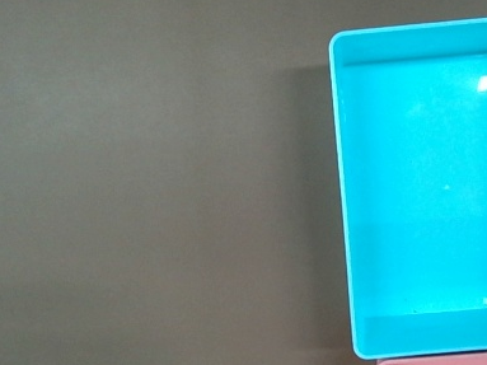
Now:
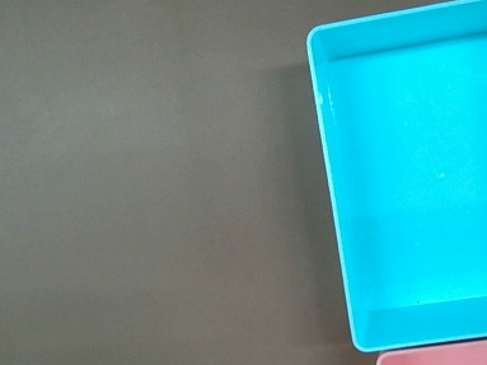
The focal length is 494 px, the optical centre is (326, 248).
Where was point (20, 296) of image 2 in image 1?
[6, 284]
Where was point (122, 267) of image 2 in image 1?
[117, 260]
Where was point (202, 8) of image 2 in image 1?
[218, 2]
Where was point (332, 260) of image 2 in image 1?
[332, 264]
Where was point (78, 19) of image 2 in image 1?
[87, 3]
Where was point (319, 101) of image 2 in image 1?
[336, 104]
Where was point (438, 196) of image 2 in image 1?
[441, 207]
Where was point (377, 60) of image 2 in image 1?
[390, 69]
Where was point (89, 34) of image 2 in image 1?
[98, 19]
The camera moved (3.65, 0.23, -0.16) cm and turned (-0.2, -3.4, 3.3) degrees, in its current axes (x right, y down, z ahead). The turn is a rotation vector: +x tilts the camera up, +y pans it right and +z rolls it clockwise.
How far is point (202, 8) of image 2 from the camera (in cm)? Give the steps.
Match in image 1: (218, 2)
Lens distortion: small
Without the rotation = (218, 2) rotated by (0.2, 3.4, -3.3) degrees = (234, 9)
Disparity in x = 234 − 202 = 32 px
Pixels from centre = 234 − 326 = -92 px
Depth = (focal length × move right − pixels from centre × move ahead) / disparity = (494 × 3.65 − (-92) × (-0.16)) / 32 = (1803.1 − 14.72) / 32 = 1788.38 / 32 = 55.9 cm
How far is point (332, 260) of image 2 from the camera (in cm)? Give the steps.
Match in image 1: (332, 264)
Lens distortion: small
Without the rotation = (332, 264) rotated by (0.2, 3.4, -3.3) degrees = (362, 261)
Disparity in x = 362 − 332 = 30 px
Pixels from centre = 362 − 326 = 36 px
Depth = (focal length × move right − pixels from centre × move ahead) / disparity = (494 × 3.65 − 36 × (-0.16)) / 30 = (1803.1 − (-5.76)) / 30 = 1808.86 / 30 = 60.3 cm
